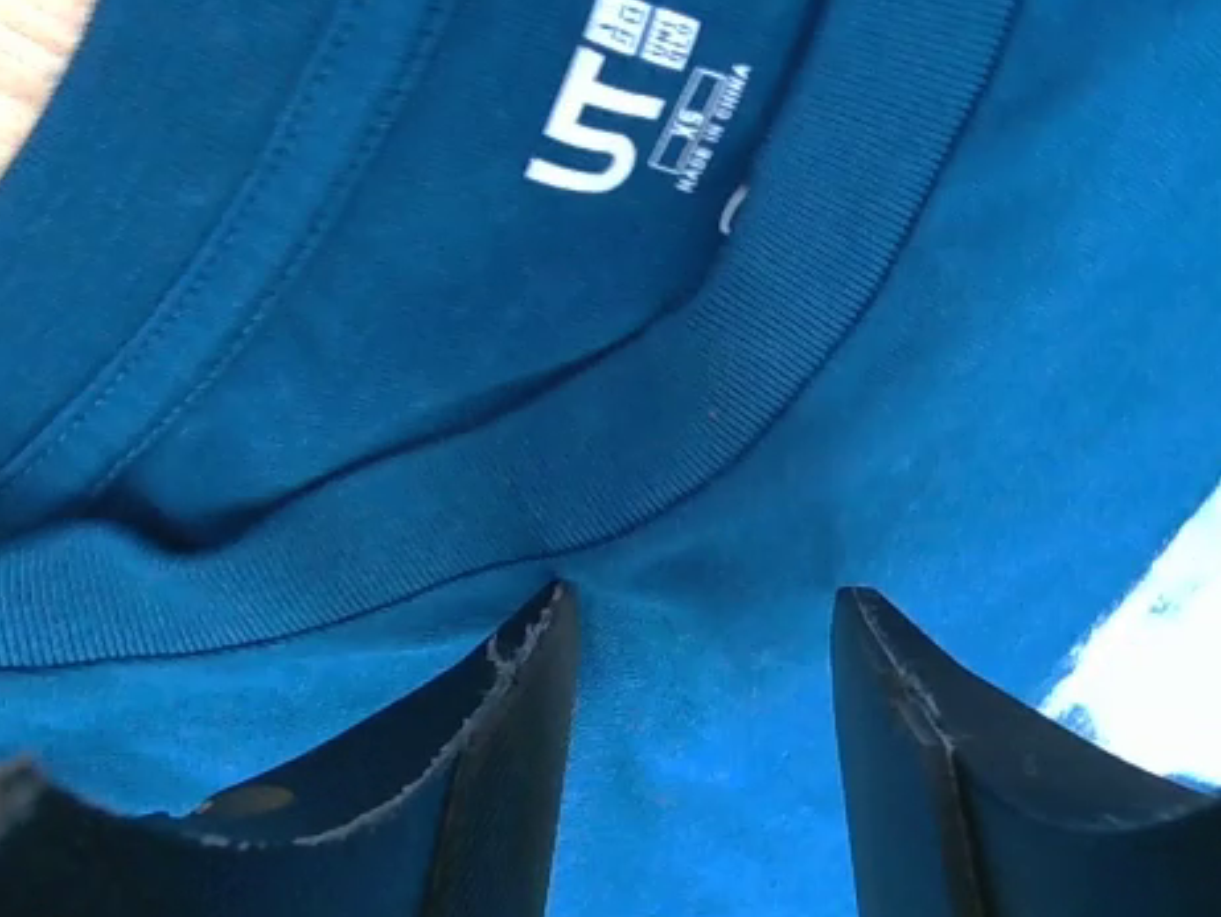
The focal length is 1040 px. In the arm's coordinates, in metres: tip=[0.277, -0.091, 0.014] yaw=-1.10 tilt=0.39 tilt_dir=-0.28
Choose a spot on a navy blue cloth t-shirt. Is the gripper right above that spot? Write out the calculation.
Navy blue cloth t-shirt: at (1037, 239)
Where the gripper would land: (703, 595)
Error right in the image ≈ 0.045 m
Error up in the image ≈ 0.050 m
Image right, in the arm's axes = (cos(yaw), sin(yaw)) = (cos(-1.10), sin(-1.10)) = (0.454, -0.891)
Image up, in the arm's axes = (-sin(yaw), cos(yaw)) = (0.891, 0.454)
Move = error right · image right + error up · image up = 0.045 · (0.454, -0.891) + 0.050 · (0.891, 0.454) = (0.065, -0.017) m
Target = tip + move = (0.277, -0.091) + (0.065, -0.017) = (0.342, -0.108) m
Distance to move = √(0.065² + (-0.017)²) = 0.067 m
Lined up (within 0.02 m)? 0.067 ≥ 0.02, so no
